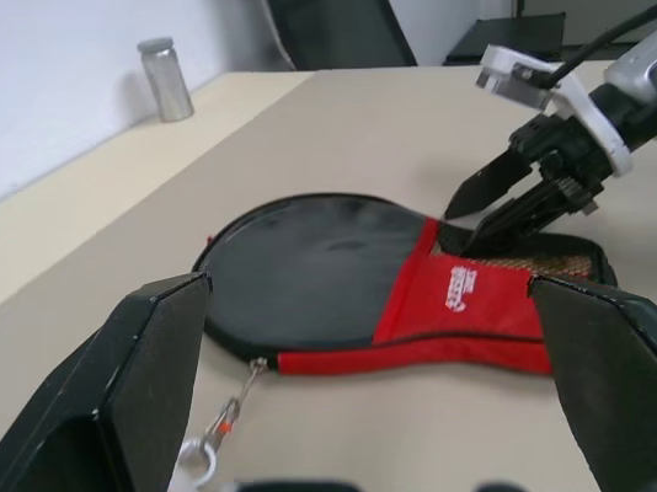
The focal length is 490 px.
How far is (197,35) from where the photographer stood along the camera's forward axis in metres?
0.824

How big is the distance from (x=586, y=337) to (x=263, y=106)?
27.28 inches

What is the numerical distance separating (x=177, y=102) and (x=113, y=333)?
2.379 ft

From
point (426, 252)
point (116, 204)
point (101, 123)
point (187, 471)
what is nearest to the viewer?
point (187, 471)

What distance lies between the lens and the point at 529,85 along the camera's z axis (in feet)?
0.942

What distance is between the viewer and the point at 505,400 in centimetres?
24.4

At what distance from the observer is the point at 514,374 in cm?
25.6

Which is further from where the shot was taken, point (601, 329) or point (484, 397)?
point (484, 397)

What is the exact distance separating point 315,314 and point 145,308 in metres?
0.246

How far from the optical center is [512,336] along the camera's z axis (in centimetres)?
25.6

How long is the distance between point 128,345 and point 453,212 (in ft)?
1.115

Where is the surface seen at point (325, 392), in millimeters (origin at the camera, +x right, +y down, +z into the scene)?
(-2, 82, 269)

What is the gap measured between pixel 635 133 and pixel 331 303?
0.215m

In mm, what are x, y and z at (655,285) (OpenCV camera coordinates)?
(202, 25, 296)

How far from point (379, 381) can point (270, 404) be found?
0.062 metres

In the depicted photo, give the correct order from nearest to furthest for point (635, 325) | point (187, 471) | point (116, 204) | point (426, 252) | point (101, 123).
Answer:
point (635, 325) → point (187, 471) → point (426, 252) → point (116, 204) → point (101, 123)

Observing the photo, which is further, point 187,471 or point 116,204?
point 116,204

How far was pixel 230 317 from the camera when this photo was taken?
0.326 m

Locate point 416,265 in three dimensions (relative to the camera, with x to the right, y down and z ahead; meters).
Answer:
(0.061, 0.013, 0.337)

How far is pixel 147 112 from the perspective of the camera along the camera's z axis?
75.1cm

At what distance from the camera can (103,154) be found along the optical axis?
0.663 metres

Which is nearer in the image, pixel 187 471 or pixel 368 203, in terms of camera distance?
pixel 187 471

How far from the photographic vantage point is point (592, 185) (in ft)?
0.981
